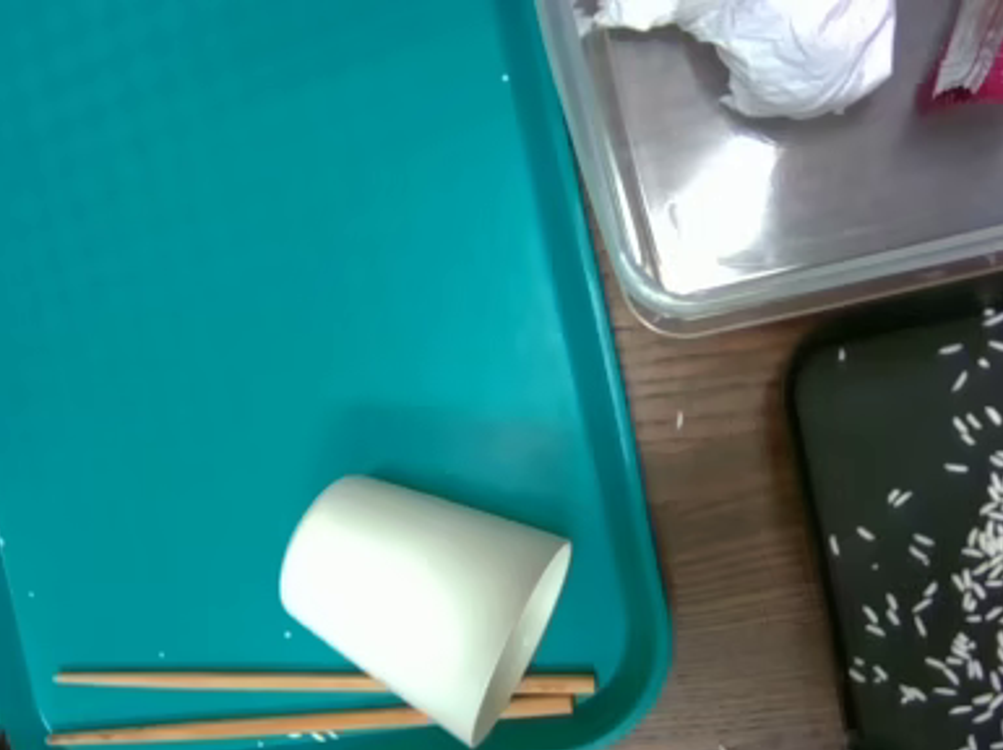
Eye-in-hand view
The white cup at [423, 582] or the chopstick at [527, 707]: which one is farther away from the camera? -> the chopstick
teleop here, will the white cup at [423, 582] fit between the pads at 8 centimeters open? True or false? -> true
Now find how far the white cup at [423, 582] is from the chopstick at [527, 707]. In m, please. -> 0.087 meters
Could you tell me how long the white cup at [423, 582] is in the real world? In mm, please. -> 98 millimeters
